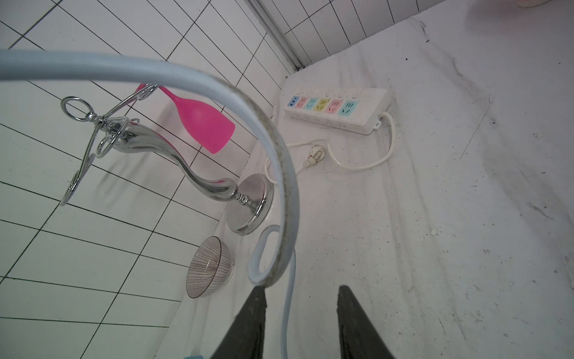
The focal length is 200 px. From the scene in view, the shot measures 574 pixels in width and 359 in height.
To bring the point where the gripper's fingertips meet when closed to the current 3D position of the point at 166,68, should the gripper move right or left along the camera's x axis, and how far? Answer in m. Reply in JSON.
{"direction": "left", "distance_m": 0.049}

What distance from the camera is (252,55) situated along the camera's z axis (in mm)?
623

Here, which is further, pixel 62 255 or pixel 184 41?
pixel 184 41

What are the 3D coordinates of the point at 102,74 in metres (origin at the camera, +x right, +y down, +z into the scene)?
(-0.071, -0.036, 0.073)

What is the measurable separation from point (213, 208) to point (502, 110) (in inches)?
23.77

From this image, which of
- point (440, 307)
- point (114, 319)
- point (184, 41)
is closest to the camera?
point (440, 307)

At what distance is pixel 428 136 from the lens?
11.63 inches

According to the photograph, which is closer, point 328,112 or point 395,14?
point 328,112

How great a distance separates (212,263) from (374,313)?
345 mm

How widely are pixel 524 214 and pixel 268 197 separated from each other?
381 mm

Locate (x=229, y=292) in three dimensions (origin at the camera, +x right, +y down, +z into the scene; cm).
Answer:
(-13.4, 20.8, 39.9)

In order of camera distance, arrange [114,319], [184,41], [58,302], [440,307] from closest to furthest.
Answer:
[440,307] → [58,302] → [114,319] → [184,41]

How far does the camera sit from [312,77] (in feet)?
1.93

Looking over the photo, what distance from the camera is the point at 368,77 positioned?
0.43 metres

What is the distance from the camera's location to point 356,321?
0.234ft

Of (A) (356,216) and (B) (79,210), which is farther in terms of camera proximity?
(B) (79,210)

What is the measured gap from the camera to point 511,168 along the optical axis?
221 millimetres

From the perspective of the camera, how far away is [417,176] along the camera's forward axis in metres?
0.28

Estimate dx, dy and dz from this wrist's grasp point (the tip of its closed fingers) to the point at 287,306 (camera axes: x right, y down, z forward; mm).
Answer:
(-15, 130, 213)

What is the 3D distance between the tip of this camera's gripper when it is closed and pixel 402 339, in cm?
19.5

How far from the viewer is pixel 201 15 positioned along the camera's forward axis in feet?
1.69

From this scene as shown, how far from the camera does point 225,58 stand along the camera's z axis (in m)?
0.57

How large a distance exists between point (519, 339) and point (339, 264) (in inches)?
6.95

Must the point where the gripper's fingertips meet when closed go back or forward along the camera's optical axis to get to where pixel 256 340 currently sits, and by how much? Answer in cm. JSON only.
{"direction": "back", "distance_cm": 1.9}

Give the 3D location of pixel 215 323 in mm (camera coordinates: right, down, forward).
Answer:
(-158, 256, 386)

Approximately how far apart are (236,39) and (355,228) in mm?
592

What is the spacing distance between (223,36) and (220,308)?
0.63 metres
